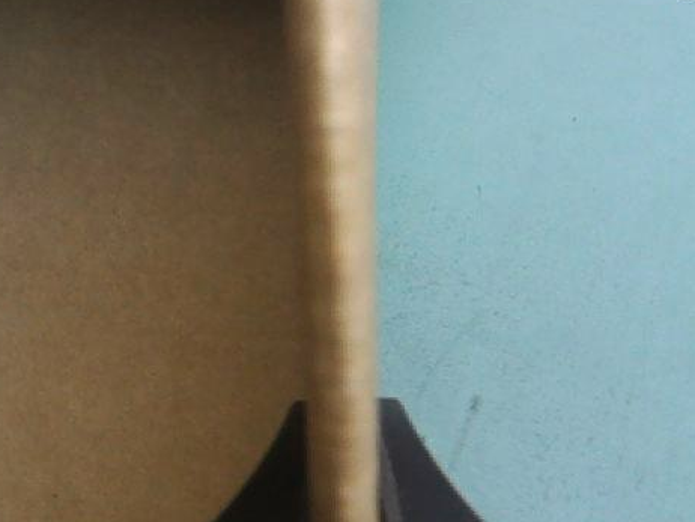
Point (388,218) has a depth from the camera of 48.9 centimeters.
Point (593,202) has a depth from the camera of 49.6 centimeters.
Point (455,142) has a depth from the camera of 51.3 centimeters.
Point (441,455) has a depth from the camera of 43.1 centimeters.
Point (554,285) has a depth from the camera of 47.3 centimeters.
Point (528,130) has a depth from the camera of 51.8 centimeters.
